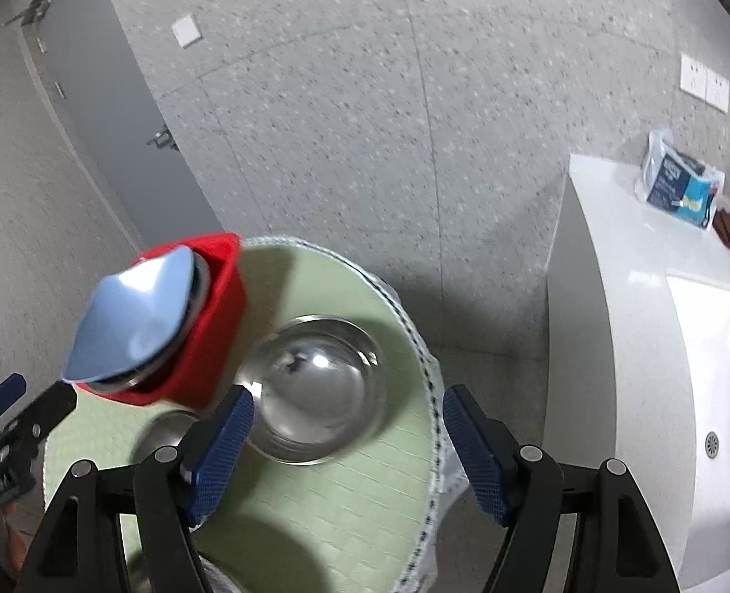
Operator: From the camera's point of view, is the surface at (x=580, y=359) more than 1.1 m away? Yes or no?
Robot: no
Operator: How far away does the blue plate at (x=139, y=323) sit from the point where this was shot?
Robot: 0.319 m
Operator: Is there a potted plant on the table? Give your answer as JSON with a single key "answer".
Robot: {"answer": "no"}
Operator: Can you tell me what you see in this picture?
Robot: I see a round table with a light green cover holding shiny metal bowls and a red container with a light blue dish in it, next to a white counter with a sink, with gripper fingers in the foreground.
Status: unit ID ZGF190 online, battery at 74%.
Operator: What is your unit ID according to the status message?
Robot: ZGF190
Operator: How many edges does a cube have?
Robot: A cube has twelve edges.
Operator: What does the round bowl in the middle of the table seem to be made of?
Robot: Shiny metal, likely stainless steel
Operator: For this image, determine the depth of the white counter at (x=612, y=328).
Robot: 0.335 m
